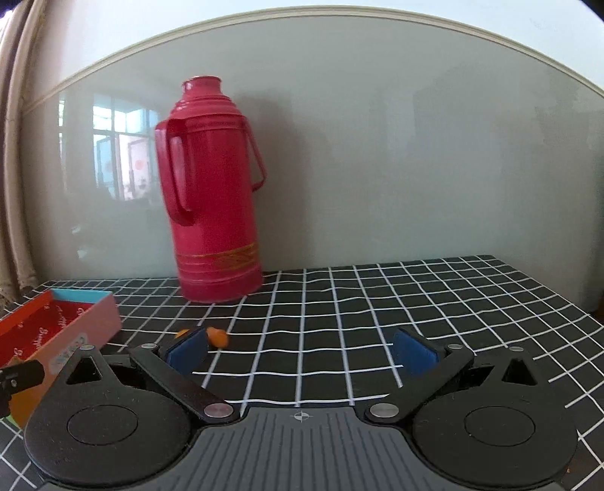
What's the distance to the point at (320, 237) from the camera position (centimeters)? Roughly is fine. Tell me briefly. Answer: Its depth is about 54 cm.
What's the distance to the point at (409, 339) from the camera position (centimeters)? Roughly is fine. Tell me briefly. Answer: Its depth is about 11 cm.
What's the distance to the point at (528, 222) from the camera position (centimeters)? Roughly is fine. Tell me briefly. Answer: Its depth is about 52 cm.
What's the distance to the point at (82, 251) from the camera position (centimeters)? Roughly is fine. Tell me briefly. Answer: Its depth is about 57 cm.
